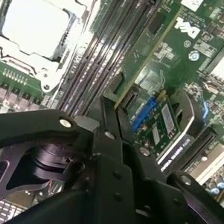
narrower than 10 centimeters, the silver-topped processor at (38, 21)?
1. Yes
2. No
1
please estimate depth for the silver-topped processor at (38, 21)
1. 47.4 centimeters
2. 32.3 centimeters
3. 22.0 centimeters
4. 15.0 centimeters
3
